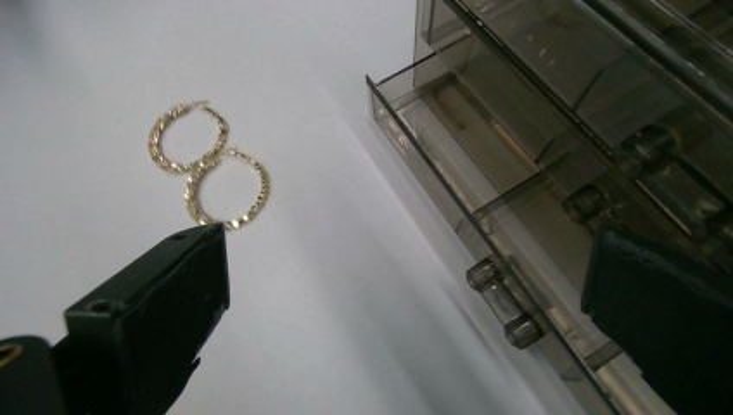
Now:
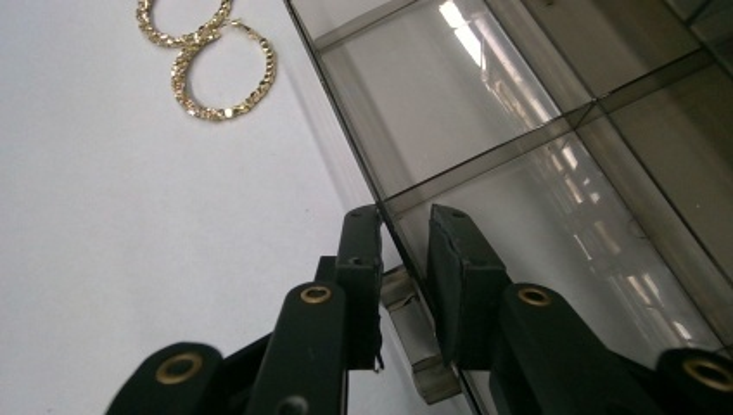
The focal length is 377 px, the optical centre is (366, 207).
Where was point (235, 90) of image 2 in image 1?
[238, 205]
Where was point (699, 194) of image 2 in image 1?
[571, 254]
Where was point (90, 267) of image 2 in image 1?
hidden
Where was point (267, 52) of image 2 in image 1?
[260, 173]
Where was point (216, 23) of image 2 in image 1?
[216, 152]
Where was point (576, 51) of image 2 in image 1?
[482, 160]
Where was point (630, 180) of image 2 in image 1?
[528, 249]
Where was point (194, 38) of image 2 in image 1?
[200, 165]
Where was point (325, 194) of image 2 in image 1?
[319, 281]
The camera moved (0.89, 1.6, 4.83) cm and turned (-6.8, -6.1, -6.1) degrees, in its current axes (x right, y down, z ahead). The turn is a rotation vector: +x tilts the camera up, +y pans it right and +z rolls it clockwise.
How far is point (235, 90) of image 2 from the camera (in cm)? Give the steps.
Match in image 1: (238, 205)
Lens distortion: small
With the camera's turn undone = (238, 205) rotated by (6.8, 6.1, 6.1) degrees = (284, 150)
Parallax in y = 150 - 90 = 60 px
Pixels from centre = 150 - 207 = -57 px
Depth = (focal length * move down - pixels from centre * move ahead) / parallax = (377 * 1.6 - (-57) * 4.83) / 60 = (603.2 - (-275.31)) / 60 = 878.51 / 60 = 14.6 cm
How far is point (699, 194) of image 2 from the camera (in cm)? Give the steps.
Match in image 1: (571, 254)
Lens distortion: small
With the camera's turn undone = (571, 254) rotated by (6.8, 6.1, 6.1) degrees = (619, 236)
Parallax in x = 619 - 699 = -80 px
Pixels from centre = 619 - 366 = 253 px
Depth = (focal length * move right - pixels from centre * move ahead) / parallax = (377 * 0.89 - 253 * 4.83) / (-80) = (335.53 - 1221.99) / (-80) = -886.46 / (-80) = 11.1 cm
